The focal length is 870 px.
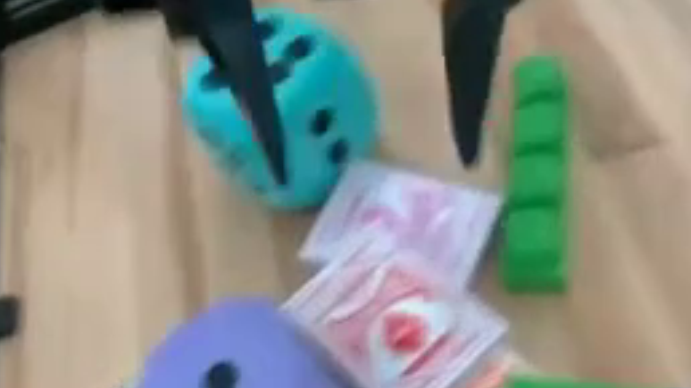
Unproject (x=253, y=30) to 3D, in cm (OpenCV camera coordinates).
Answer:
(-3.1, -5.3, 29.2)

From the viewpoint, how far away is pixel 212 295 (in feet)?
1.607

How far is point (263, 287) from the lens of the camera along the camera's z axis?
0.484 meters

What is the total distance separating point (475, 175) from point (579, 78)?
0.082m

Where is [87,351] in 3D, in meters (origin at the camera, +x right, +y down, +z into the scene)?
(-0.150, 0.092, 0.493)

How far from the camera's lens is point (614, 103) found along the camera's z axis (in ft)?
1.602

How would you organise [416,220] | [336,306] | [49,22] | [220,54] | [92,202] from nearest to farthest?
[220,54]
[336,306]
[416,220]
[92,202]
[49,22]

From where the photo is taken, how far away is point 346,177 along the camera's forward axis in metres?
0.486

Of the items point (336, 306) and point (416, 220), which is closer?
point (336, 306)

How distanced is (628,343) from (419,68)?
0.217m

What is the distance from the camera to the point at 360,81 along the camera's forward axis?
1.558 feet

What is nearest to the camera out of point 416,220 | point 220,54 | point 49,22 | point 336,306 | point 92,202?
point 220,54

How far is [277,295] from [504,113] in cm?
16.4

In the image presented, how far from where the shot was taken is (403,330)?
404 mm

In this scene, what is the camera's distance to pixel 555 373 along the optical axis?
40.9 cm

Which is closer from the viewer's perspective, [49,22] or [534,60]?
[534,60]

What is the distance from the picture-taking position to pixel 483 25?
0.299m

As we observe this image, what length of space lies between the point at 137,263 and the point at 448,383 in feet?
0.731

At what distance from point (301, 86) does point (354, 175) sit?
2.48 inches

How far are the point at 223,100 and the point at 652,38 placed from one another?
0.241 metres

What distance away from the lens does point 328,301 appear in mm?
427

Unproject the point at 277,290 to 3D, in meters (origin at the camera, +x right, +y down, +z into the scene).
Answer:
(-0.038, 0.054, 0.480)
